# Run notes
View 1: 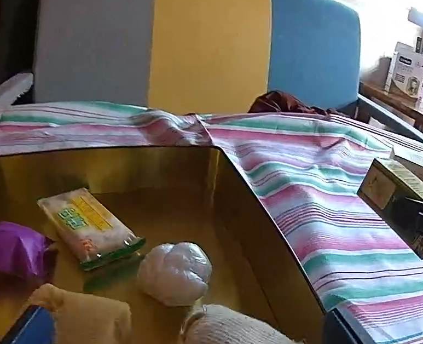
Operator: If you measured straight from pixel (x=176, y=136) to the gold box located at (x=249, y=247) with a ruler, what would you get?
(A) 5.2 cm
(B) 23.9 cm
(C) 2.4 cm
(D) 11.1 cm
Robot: (B)
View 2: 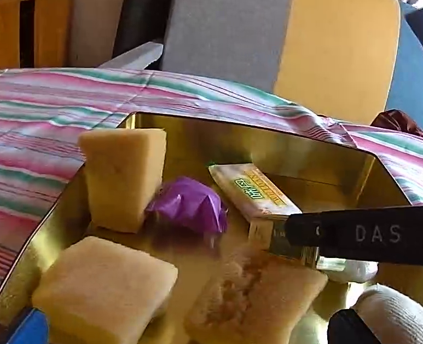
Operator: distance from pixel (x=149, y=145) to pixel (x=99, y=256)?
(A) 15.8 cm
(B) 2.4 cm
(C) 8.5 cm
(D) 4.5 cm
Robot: (C)
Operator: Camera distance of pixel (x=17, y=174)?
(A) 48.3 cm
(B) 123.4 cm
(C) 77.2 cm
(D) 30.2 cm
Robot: (D)
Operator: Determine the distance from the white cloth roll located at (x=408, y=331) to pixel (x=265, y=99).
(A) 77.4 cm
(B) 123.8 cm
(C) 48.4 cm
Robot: (C)
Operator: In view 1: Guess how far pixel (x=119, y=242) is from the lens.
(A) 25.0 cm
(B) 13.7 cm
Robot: (A)
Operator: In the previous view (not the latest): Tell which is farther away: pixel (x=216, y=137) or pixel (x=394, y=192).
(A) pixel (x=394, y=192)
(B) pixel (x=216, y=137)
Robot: (B)
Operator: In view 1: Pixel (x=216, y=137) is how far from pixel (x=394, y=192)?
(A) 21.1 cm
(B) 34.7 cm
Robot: (B)
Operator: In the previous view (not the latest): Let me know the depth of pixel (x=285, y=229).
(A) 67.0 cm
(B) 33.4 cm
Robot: (B)
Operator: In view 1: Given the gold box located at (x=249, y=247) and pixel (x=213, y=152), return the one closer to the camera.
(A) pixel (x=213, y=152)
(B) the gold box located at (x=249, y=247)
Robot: (B)
